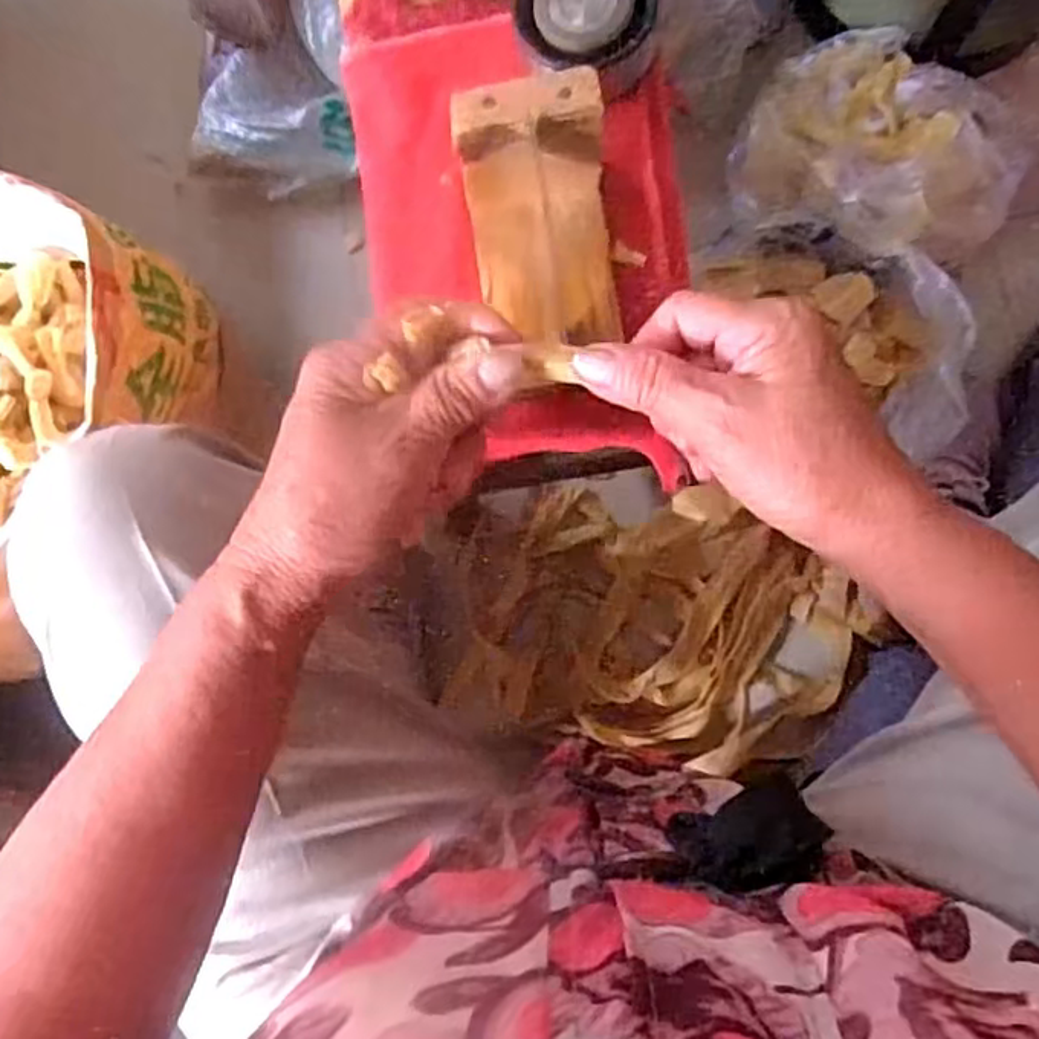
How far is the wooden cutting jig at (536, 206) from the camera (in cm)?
37.0
